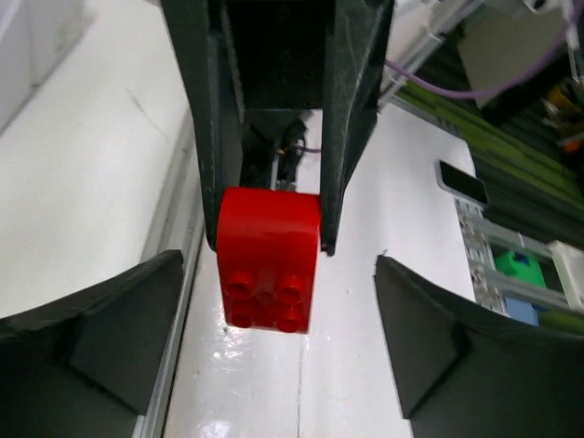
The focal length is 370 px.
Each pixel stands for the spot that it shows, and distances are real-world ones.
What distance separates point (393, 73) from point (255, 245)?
0.697 m

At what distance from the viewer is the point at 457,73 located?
11.182ft

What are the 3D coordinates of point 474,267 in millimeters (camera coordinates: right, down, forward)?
(354, 94, 704)

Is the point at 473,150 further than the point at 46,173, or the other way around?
the point at 473,150

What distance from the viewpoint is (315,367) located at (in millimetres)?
460

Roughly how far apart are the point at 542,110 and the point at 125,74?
4.812 m

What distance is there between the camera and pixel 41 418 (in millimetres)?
70

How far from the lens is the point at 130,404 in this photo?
104 millimetres

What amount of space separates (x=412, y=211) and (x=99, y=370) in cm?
67.3

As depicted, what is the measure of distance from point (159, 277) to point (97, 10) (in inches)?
24.01

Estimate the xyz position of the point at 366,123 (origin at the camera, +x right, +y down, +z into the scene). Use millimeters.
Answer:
(33, -42, 159)

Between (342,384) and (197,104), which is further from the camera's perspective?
(342,384)

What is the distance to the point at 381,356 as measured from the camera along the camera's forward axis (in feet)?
1.689

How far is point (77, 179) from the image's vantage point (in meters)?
0.427

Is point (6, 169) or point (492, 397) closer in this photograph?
point (492, 397)

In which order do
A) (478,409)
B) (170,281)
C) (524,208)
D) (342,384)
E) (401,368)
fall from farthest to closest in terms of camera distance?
(524,208)
(342,384)
(170,281)
(401,368)
(478,409)

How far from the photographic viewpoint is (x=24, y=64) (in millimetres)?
400

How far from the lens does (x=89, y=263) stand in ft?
1.284

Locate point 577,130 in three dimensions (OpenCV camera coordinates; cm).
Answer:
(300.7, -93.2, 382.3)

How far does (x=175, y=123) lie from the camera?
0.532 m

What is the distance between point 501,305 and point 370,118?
68.0cm

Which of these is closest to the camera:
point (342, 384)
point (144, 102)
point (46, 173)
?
point (46, 173)

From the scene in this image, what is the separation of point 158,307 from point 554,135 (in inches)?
192.65
